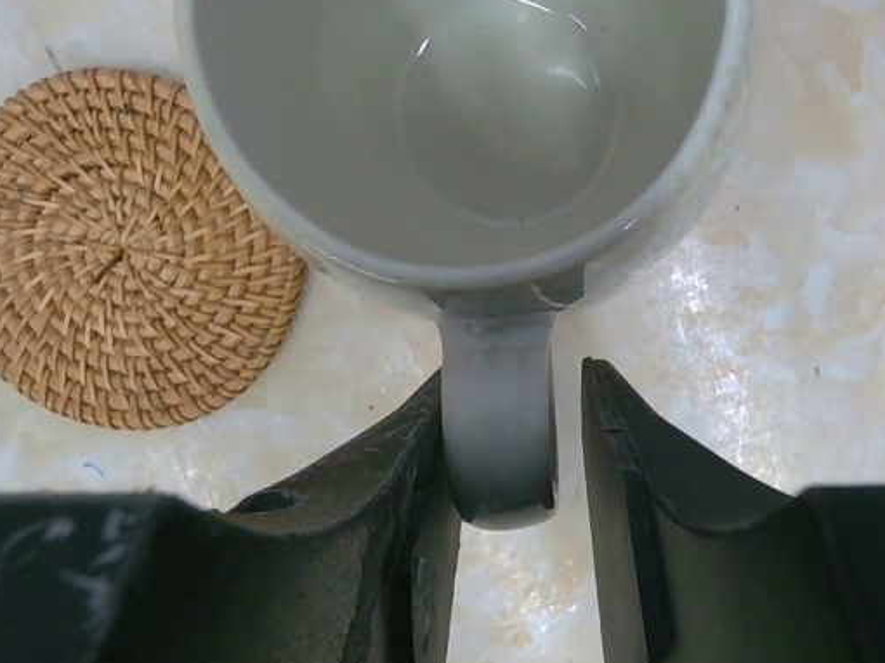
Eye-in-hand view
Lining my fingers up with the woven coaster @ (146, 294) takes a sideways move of 10 cm to the left.
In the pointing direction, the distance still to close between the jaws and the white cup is 6 cm.
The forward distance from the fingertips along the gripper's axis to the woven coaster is 4 cm.
